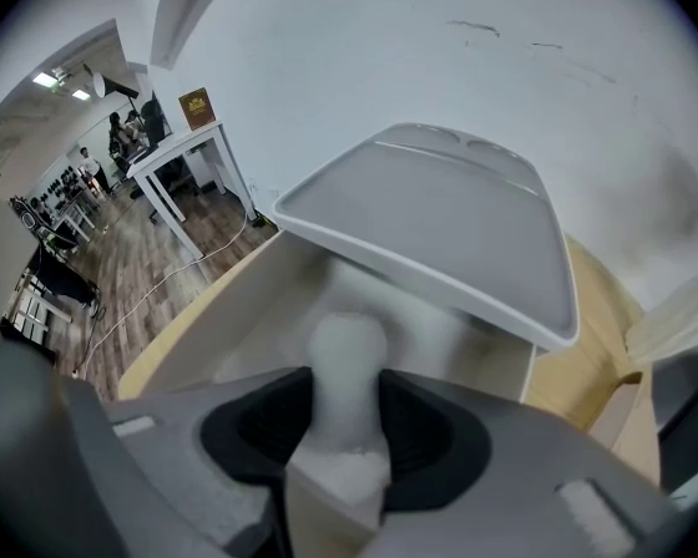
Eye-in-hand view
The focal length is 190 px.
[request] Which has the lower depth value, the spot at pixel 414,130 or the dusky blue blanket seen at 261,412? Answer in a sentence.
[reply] I can't tell, because I don't see any dusky blue blanket.
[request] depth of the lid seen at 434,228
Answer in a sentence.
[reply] The z-distance from the camera to the lid seen at 434,228 is 10.1 cm.
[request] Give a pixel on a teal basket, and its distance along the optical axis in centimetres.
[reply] This photo doesn't show any teal basket.
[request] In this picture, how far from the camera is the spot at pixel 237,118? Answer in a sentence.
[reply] The distance between the lens and the spot at pixel 237,118 is 64.3 cm.
